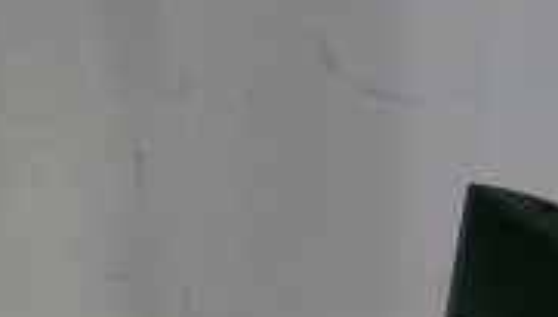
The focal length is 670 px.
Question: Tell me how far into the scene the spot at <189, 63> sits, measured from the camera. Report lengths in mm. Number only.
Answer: 218

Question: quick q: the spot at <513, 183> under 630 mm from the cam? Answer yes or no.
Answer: yes

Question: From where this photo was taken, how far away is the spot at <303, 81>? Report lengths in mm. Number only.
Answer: 232

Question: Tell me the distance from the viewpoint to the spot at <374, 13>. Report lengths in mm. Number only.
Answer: 235

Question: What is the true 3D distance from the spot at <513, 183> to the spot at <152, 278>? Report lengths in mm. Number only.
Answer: 135

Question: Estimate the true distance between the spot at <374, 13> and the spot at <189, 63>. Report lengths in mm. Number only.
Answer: 64

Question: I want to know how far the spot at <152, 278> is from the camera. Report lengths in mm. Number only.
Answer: 229

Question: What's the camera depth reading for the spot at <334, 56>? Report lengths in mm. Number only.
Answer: 233

